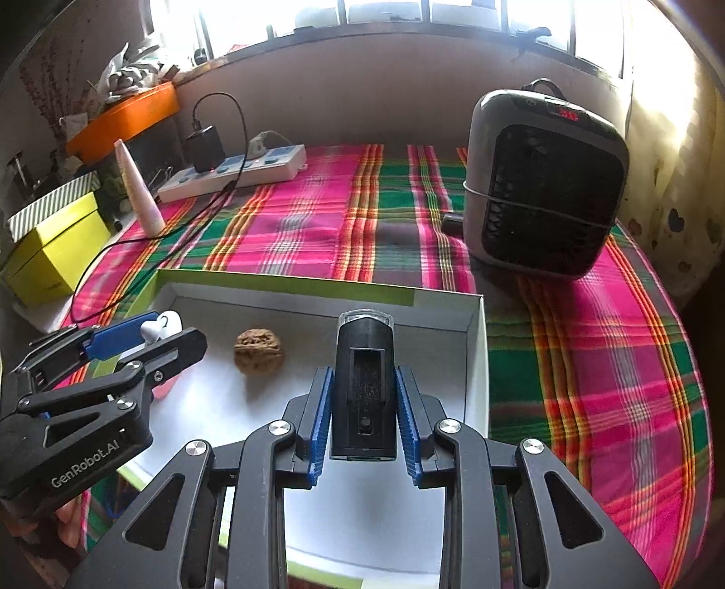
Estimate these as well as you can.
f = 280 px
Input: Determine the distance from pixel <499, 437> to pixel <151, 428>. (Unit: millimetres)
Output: 217
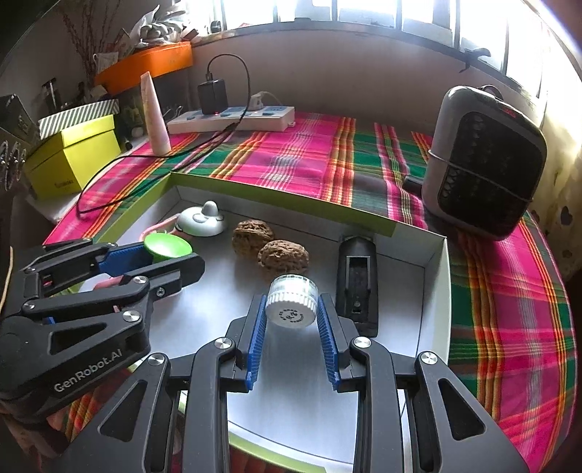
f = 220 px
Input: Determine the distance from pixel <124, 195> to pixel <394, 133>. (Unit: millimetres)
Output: 440
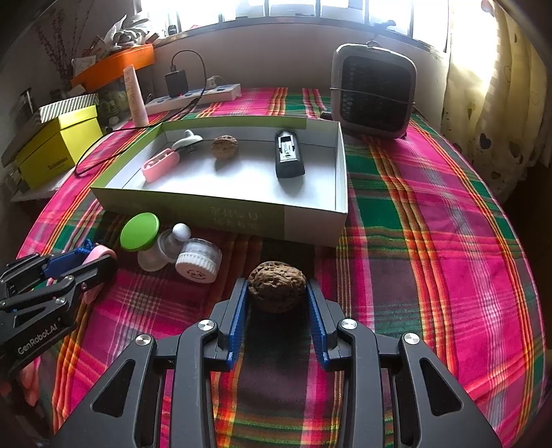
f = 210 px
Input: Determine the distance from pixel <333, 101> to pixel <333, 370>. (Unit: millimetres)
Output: 302
